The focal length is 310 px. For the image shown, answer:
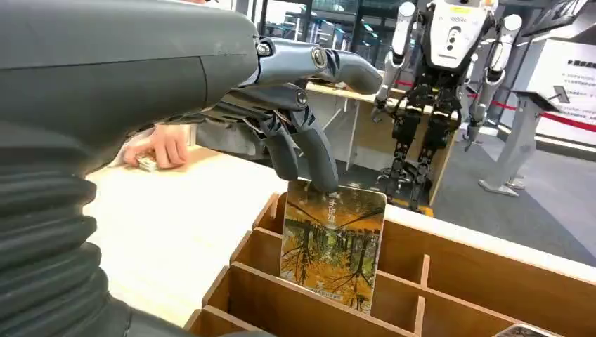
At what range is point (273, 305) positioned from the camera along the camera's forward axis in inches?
5.81

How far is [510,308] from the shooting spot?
0.15 metres

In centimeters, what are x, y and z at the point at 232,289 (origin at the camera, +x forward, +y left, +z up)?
(15.4, 3.2, -6.0)

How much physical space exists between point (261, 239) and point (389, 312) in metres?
0.07

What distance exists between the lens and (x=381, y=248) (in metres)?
0.17

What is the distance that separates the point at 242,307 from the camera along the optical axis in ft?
0.51

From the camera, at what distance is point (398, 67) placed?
5.641ft

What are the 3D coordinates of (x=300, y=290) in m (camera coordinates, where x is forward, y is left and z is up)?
(0.141, -0.002, -0.055)

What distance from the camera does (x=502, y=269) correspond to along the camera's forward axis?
0.15 m

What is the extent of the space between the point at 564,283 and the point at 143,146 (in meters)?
0.51

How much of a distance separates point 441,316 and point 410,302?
0.049ft

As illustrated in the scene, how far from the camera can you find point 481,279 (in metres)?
0.15

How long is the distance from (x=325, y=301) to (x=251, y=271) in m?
0.04

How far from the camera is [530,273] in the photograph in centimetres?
14.6

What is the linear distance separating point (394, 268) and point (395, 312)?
27mm

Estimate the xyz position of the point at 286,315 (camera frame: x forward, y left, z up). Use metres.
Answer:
(0.146, 0.005, -0.070)

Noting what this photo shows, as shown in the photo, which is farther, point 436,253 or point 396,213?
point 396,213

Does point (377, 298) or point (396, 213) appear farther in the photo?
point (396, 213)

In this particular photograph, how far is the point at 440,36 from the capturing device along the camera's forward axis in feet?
5.05
